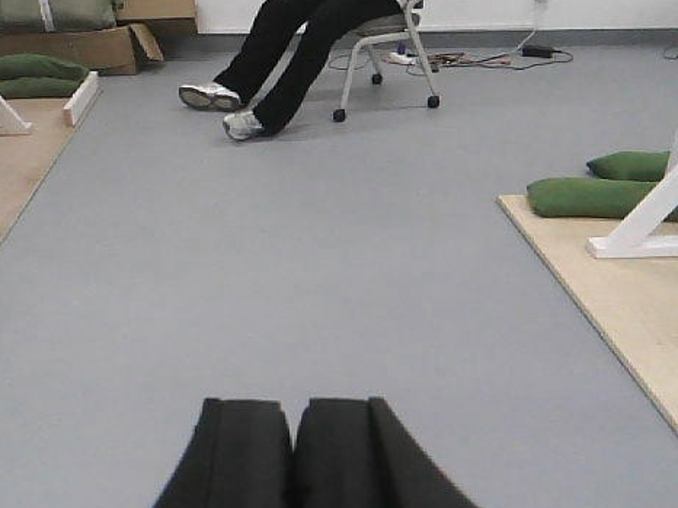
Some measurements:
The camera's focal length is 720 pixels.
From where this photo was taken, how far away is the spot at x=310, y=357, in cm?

about 163 centimetres

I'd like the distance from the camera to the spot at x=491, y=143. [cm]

about 298 centimetres

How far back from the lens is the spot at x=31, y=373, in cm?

about 154 centimetres

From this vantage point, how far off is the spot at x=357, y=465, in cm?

about 11 centimetres

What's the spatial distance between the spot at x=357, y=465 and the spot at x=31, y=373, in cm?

about 160 centimetres

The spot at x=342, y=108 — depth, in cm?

about 319 centimetres

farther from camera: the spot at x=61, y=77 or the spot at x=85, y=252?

the spot at x=61, y=77

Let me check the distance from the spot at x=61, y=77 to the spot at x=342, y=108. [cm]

about 134 centimetres

